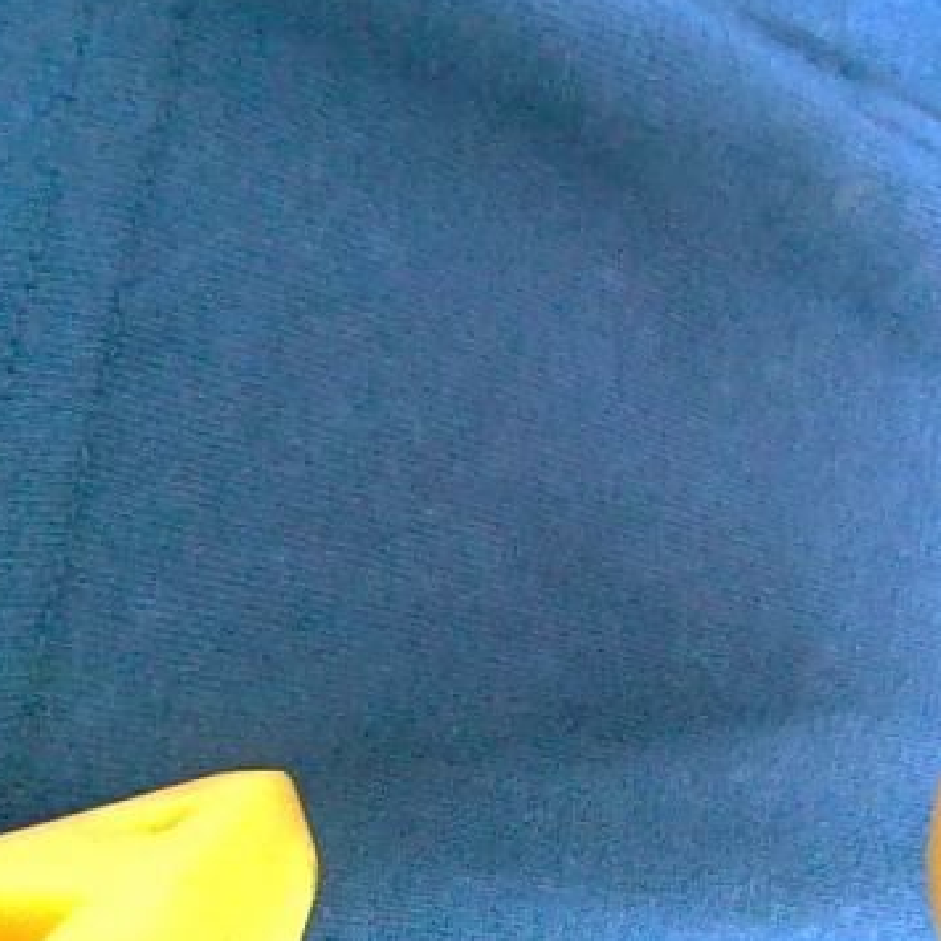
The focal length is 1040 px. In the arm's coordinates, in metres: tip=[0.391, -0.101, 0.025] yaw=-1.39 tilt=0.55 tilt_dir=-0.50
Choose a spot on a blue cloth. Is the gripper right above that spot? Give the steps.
Blue cloth: pixel (353, 335)
Going straight down, the gripper lands at: (571, 794)
Offset right in the picture ≈ -0.020 m
Offset up in the picture ≈ 0.044 m
Picture right, in the arm's axes = (cos(yaw), sin(yaw)) = (cos(-1.39), sin(-1.39)) = (0.180, -0.984)
Picture up, in the arm's axes = (-sin(yaw), cos(yaw)) = (0.984, 0.180)
Move = offset right × picture right + offset up × picture up = -0.020 × (0.180, -0.984) + 0.044 × (0.984, 0.180) = (0.040, 0.028) m
Target = tip + move = (0.391, -0.101) + (0.040, 0.028) = (0.431, -0.073) m
Length of the move = √(0.040² + 0.028²) = 0.049 m
Lined up (within 0.02 m)? 0.049 ≥ 0.02, so no
